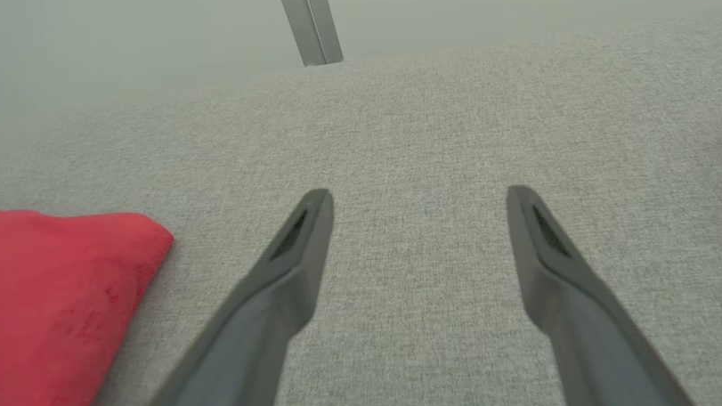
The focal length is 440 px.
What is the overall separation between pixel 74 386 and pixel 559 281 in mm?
193

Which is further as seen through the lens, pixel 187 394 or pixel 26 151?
pixel 26 151

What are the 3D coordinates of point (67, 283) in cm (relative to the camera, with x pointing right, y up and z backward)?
(-12.9, -3.5, -20.7)

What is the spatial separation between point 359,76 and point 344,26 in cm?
36.1

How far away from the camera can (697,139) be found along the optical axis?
0.730 feet

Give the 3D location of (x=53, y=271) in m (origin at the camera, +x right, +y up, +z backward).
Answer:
(-0.139, -0.031, -0.213)

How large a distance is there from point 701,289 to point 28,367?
270mm

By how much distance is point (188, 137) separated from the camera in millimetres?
361

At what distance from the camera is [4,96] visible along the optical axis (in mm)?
907

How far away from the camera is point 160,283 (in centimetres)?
24.2

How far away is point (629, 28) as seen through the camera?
1.160 ft

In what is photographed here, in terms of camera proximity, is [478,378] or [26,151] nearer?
[478,378]

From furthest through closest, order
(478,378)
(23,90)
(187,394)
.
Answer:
(23,90), (478,378), (187,394)

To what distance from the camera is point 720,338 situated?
0.153 meters

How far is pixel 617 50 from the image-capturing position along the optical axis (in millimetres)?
317

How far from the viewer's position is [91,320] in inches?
7.94

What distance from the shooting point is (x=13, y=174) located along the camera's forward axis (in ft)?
1.300

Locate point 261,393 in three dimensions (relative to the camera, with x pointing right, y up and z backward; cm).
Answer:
(-1.5, -3.0, -7.3)

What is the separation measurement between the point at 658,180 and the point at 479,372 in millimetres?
135

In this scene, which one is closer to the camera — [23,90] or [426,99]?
[426,99]

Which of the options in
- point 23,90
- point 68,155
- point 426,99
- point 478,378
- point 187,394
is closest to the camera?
point 187,394

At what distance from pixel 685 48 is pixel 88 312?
0.410 meters
